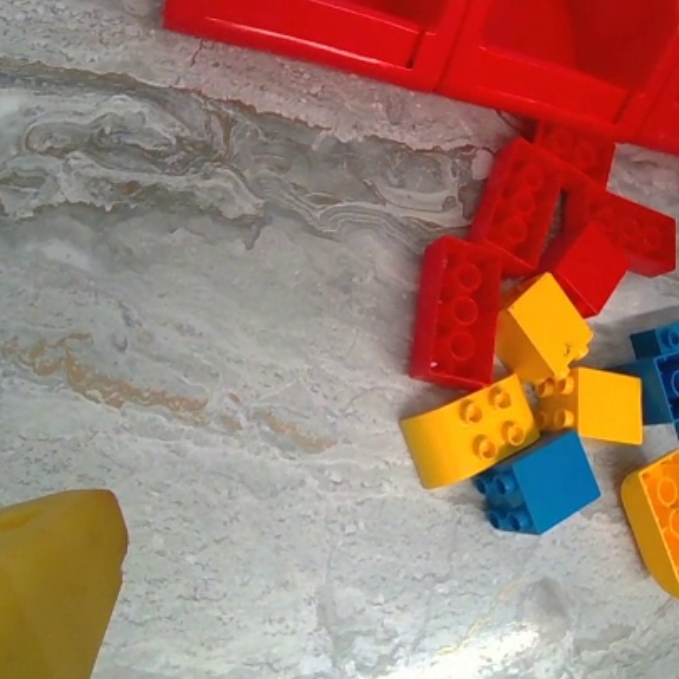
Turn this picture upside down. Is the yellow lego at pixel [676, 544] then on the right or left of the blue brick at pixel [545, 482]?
left
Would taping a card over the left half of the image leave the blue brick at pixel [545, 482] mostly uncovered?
yes
